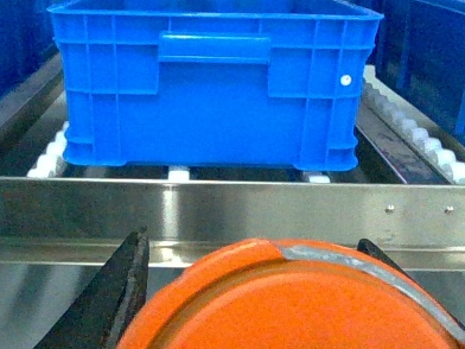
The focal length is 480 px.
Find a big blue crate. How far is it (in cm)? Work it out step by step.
Location: (197, 73)
Opposite edges: (64, 68), (362, 76)
Size in the image = √((362 − 64)² + (76 − 68)²) = 298 px
Physical size ≈ 29.3 cm
Depth = focal length × physical size ÷ size in the image = 480 × 29.3 ÷ 298 = 47.2 cm
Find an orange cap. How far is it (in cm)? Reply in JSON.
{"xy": [286, 325], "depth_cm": 6.4}
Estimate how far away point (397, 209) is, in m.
0.442
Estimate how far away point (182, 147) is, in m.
0.499
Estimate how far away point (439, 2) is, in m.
0.652
